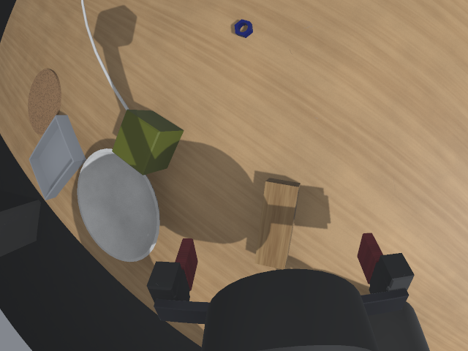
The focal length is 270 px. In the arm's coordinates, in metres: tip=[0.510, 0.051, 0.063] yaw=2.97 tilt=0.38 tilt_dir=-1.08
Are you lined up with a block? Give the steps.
Block: at (276, 222)
Spot straight below the gripper: (287, 230)
Error right in the image ≈ -0.008 m
Error up in the image ≈ 0.006 m
Image right, in the arm's axes = (cos(yaw), sin(yaw)) = (cos(2.97), sin(2.97)) = (-0.985, 0.171)
Image up, in the arm's axes = (-sin(yaw), cos(yaw)) = (-0.171, -0.985)
Move = error right × image right + error up × image up = -0.008 × (-0.985, 0.171) + 0.006 × (-0.171, -0.985) = (0.007, -0.007) m
New position = tip + move = (0.510, 0.051) + (0.007, -0.007) = (0.517, 0.044) m
Distance to move = √(0.007² + (-0.007)²) = 0.010 m
Lined up (within 0.02 m)? 0.010 < 0.02, so yes
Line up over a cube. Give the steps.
Cube: at (146, 140)
Spot straight below the gripper: (287, 230)
Error right in the image ≈ -0.101 m
Error up in the image ≈ 0.070 m
Image right, in the arm's axes = (cos(yaw), sin(yaw)) = (cos(2.97), sin(2.97)) = (-0.985, 0.171)
Image up, in the arm's axes = (-sin(yaw), cos(yaw)) = (-0.171, -0.985)
Move = error right × image right + error up × image up = -0.101 × (-0.985, 0.171) + 0.070 × (-0.171, -0.985) = (0.088, -0.086) m
New position = tip + move = (0.510, 0.051) + (0.088, -0.086) = (0.598, -0.035) m
Distance to move = √(0.088² + (-0.086)²) = 0.123 m
Lined up to begin with (within 0.02 m)? 0.123 ≥ 0.02, so no
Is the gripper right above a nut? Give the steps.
Nut: at (241, 24)
Spot straight below the gripper: (287, 230)
Error right in the image ≈ -0.036 m
Error up in the image ≈ 0.160 m
Image right, in the arm's axes = (cos(yaw), sin(yaw)) = (cos(2.97), sin(2.97)) = (-0.985, 0.171)
Image up, in the arm's axes = (-sin(yaw), cos(yaw)) = (-0.171, -0.985)
Move = error right × image right + error up × image up = -0.036 × (-0.985, 0.171) + 0.160 × (-0.171, -0.985) = (0.008, -0.164) m
New position = tip + move = (0.510, 0.051) + (0.008, -0.164) = (0.518, -0.113) m
Distance to move = √(0.008² + (-0.164)²) = 0.164 m
Lined up (within 0.02 m)? 0.164 ≥ 0.02, so no
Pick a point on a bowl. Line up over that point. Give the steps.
Bowl: at (118, 206)
Spot straight below the gripper: (287, 230)
Error right in the image ≈ -0.173 m
Error up in the image ≈ 0.004 m
Image right, in the arm's axes = (cos(yaw), sin(yaw)) = (cos(2.97), sin(2.97)) = (-0.985, 0.171)
Image up, in the arm's axes = (-sin(yaw), cos(yaw)) = (-0.171, -0.985)
Move = error right × image right + error up × image up = -0.173 × (-0.985, 0.171) + 0.004 × (-0.171, -0.985) = (0.170, -0.034) m
New position = tip + move = (0.510, 0.051) + (0.170, -0.034) = (0.680, 0.017) m
Distance to move = √(0.170² + (-0.034)²) = 0.173 m
Lined up to begin with (within 0.02 m)? 0.173 ≥ 0.02, so no
